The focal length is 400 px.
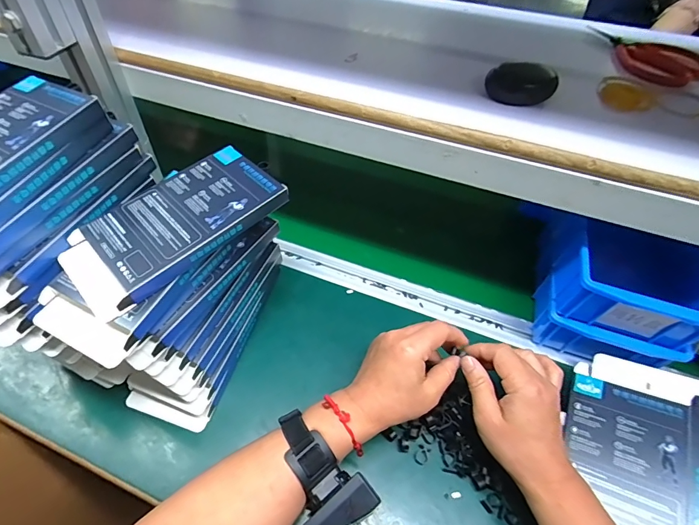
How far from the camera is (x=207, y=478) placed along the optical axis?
1.076ft

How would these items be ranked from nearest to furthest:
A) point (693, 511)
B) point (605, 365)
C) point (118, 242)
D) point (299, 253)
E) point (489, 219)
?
point (118, 242) → point (693, 511) → point (605, 365) → point (299, 253) → point (489, 219)

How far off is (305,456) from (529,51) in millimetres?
567

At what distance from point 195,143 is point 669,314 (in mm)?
1168

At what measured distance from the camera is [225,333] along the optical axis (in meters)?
0.408

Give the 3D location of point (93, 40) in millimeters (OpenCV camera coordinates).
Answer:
(-268, -232, 392)

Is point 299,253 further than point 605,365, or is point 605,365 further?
point 299,253

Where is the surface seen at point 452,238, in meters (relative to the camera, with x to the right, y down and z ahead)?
(0.179, -0.042, 0.722)

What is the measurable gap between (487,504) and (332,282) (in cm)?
29.4

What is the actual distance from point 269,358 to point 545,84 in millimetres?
398

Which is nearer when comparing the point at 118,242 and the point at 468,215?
the point at 118,242

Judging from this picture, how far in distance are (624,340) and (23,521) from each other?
28.92 inches

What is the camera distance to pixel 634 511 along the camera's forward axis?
37.5cm

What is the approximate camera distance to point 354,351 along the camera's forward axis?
0.474 metres

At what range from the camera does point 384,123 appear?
15.16 inches

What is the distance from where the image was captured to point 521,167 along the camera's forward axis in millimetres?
371

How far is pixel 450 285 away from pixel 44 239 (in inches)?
18.28

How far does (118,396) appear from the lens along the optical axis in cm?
40.8

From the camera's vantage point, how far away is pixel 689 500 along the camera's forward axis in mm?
376

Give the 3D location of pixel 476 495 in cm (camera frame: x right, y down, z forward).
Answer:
(11.8, 22.0, 38.8)

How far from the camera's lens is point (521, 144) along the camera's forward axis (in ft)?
1.172

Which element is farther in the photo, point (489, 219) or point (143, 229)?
point (489, 219)

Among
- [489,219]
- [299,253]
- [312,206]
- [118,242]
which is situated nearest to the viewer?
[118,242]
